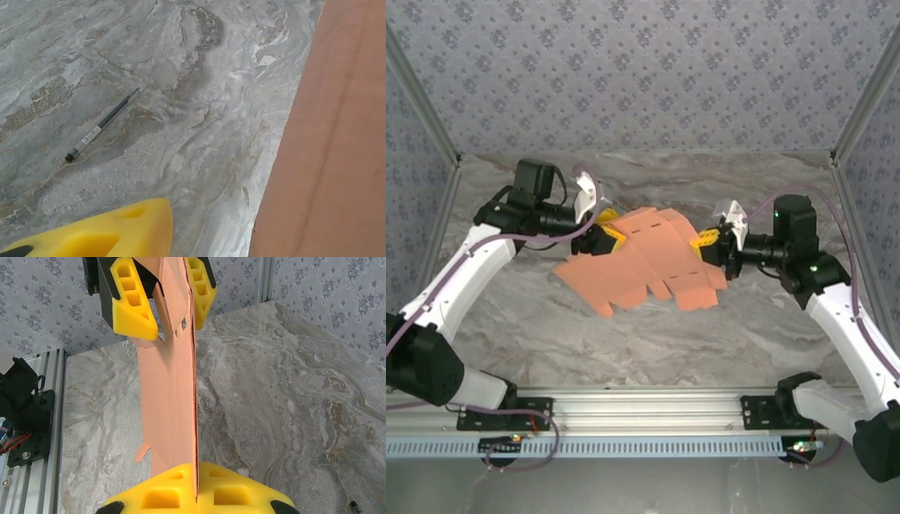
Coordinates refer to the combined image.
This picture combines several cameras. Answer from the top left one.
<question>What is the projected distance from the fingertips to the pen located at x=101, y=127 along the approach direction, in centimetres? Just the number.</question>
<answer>27.7</answer>
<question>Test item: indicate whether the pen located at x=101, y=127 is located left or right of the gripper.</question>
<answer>left</answer>
